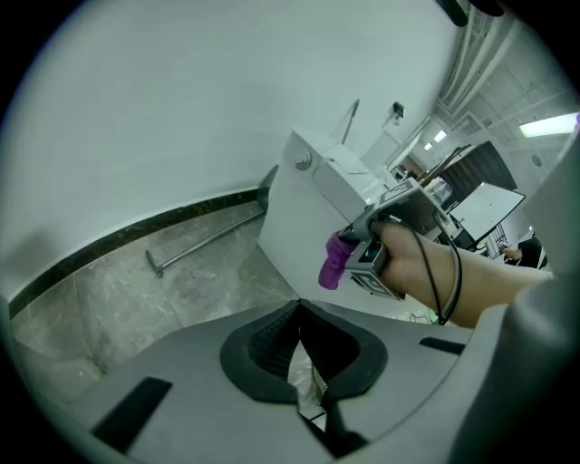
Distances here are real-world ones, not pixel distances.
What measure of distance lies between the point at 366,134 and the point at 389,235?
1.354 m

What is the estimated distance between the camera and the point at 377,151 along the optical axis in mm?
699

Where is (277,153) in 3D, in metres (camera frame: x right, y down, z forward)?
(-0.084, -0.400, 0.633)

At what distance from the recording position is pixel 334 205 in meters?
0.306

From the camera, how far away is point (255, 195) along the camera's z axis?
2.534ft

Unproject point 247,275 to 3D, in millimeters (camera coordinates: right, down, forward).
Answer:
(-196, 182, 548)

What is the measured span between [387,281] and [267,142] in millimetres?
647

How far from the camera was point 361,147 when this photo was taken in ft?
3.833

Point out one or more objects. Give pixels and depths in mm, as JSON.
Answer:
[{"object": "cloth", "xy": [334, 264], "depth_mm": 265}]

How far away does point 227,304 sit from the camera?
44.9 cm

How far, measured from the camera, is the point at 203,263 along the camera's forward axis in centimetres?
48.7

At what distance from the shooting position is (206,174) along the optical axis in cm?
45.9

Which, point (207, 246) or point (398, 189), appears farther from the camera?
point (207, 246)

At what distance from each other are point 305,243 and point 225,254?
1.184ft

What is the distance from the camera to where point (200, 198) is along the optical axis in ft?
1.712

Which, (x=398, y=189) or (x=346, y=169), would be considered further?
(x=346, y=169)

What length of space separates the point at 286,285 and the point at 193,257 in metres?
0.418

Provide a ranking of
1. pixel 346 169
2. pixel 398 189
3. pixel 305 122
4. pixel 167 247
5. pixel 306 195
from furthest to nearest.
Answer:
pixel 305 122, pixel 167 247, pixel 306 195, pixel 346 169, pixel 398 189
